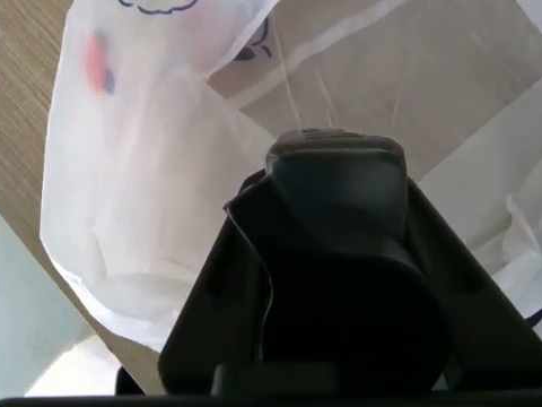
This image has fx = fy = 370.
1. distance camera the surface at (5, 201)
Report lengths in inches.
About 9.8 inches
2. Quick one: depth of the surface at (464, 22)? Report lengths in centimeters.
About 19.4 centimeters
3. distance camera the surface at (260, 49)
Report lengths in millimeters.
About 211 millimeters
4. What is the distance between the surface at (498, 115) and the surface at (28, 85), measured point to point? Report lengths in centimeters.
About 28.9 centimeters
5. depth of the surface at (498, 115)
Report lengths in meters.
About 0.187 meters
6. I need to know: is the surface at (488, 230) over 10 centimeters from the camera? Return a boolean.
True
